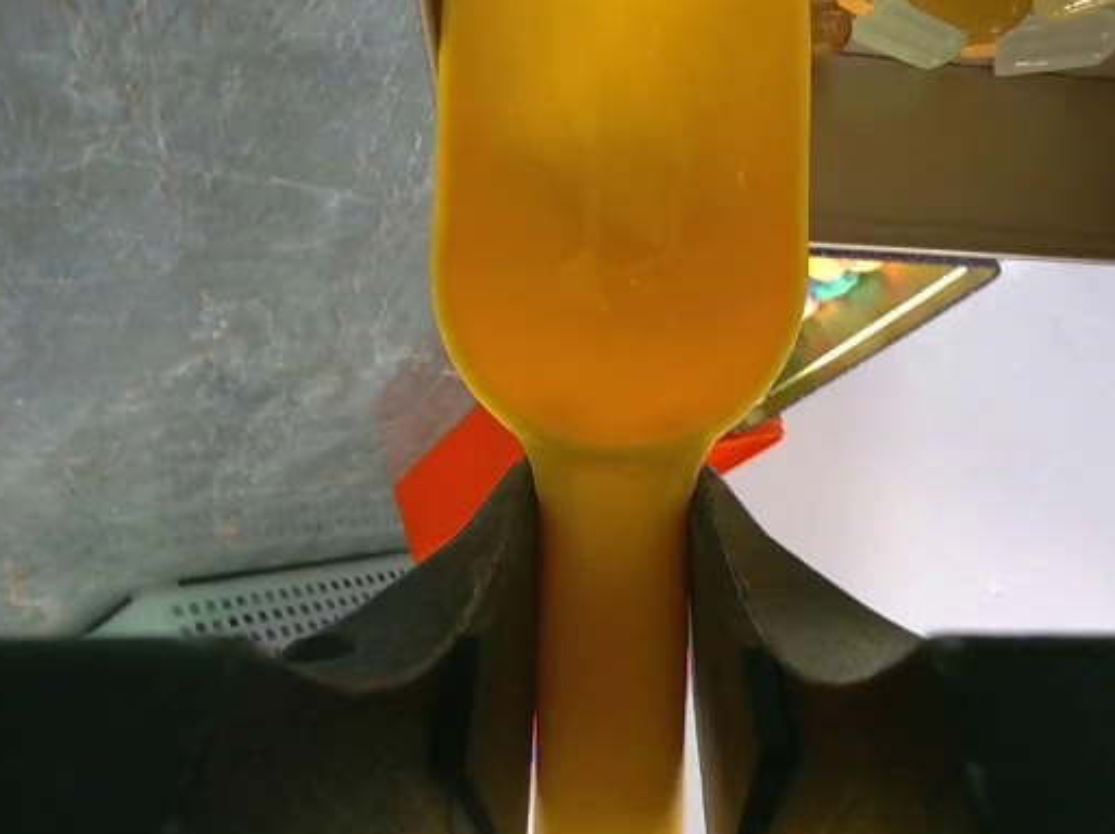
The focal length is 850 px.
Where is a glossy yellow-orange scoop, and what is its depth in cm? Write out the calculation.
Position in the image: (622, 59)
Edge pixels: (452, 358), (778, 365)
Size in pixels = √((778 - 452)² + (365 - 358)²) = 326 px
True size ≈ 4.6 cm
Depth = focal length · true size / size in pixels = 850 · 4.6 / 326 = 12.0 cm
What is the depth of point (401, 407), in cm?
41.3
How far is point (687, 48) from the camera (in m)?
0.116
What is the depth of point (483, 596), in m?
0.090
